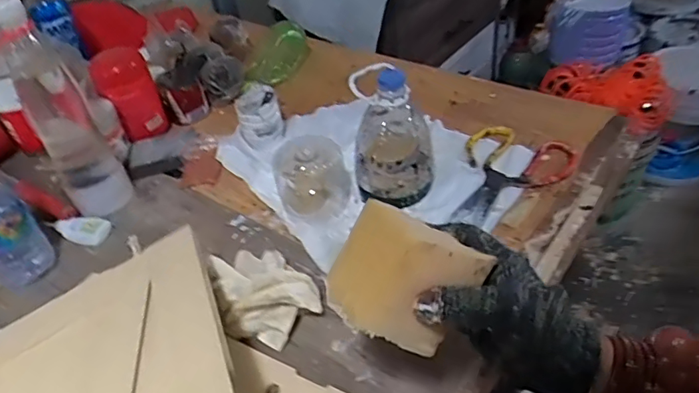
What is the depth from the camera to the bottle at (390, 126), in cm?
65.2
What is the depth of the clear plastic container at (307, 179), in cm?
67.6
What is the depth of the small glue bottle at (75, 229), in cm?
70.2
